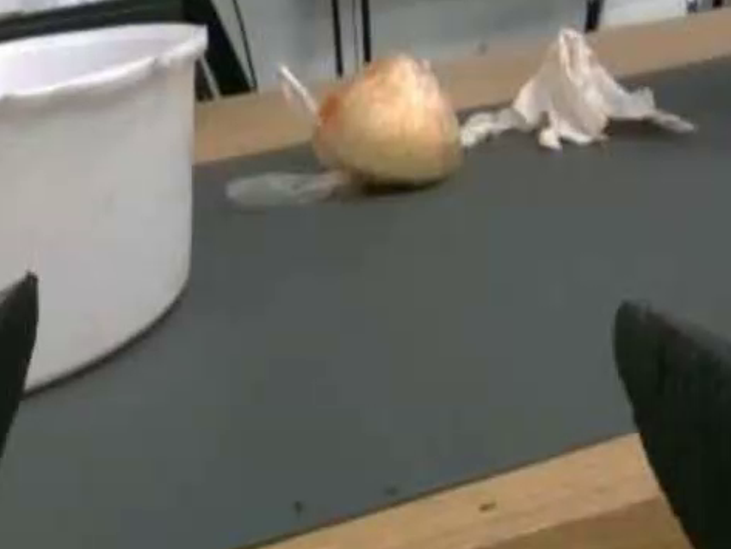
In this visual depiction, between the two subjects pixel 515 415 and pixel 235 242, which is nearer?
pixel 515 415

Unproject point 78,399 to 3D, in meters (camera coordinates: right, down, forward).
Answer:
(-0.117, 0.038, 0.290)

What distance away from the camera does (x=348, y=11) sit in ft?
9.91

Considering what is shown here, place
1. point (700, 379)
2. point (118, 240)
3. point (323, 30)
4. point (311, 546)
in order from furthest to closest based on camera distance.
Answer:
point (323, 30)
point (118, 240)
point (311, 546)
point (700, 379)

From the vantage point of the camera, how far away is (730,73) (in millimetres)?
667

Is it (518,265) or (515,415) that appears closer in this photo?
(515,415)

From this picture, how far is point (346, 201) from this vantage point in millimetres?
469

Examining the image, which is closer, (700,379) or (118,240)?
(700,379)

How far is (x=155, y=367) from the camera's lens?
308mm

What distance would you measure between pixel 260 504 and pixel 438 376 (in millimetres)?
87

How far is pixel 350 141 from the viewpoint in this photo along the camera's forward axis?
46.4cm

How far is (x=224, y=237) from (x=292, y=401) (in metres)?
0.17

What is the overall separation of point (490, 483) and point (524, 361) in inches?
2.60

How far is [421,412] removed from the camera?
0.27 meters

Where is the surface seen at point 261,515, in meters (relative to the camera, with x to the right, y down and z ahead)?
(-0.033, 0.057, 0.231)

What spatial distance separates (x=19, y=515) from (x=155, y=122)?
0.13 m

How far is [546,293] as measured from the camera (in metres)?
0.34

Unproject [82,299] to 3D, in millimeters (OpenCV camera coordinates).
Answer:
(-115, 7, 293)

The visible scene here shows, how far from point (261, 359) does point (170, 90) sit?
9.3cm

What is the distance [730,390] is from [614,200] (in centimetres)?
34.5

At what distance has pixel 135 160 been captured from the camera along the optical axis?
0.30 meters

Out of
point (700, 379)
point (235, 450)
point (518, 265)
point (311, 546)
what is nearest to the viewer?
point (700, 379)

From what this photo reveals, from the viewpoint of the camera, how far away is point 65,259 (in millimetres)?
283
